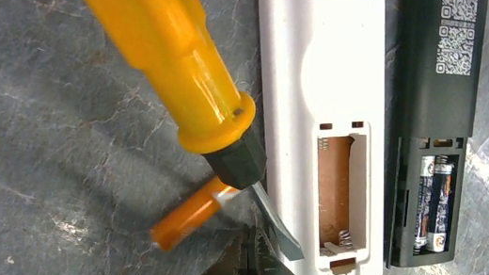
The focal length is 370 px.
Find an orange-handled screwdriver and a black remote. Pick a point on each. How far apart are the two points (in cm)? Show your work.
Orange-handled screwdriver: at (158, 43), depth ≈ 6.4 cm
Black remote: at (441, 76), depth ≈ 15.5 cm
Gap across the image ≈ 9.9 cm
Depth gap = 15.5 − 6.4 = 9.1 cm
Straight-line distance = √(gap across the image² + depth gap²) = √(9.9² + 9.1²) = 13.4 cm
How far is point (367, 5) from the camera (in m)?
0.132
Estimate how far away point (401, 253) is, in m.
0.169
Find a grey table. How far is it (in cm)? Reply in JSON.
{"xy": [40, 152], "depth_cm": 12.4}
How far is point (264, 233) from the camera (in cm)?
14.3
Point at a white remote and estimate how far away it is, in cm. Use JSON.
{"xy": [323, 76], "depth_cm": 13.0}
